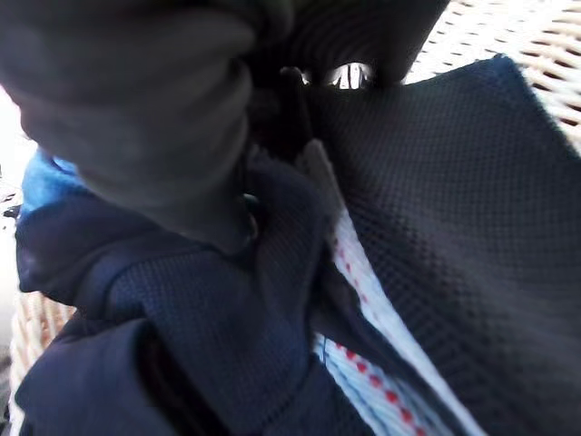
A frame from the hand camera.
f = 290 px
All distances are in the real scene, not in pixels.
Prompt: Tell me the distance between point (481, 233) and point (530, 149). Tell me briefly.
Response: roughly 3.4 cm

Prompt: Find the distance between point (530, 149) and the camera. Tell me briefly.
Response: Somewhere near 8.3 cm.

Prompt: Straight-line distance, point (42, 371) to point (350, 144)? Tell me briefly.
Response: My estimate is 10.3 cm.

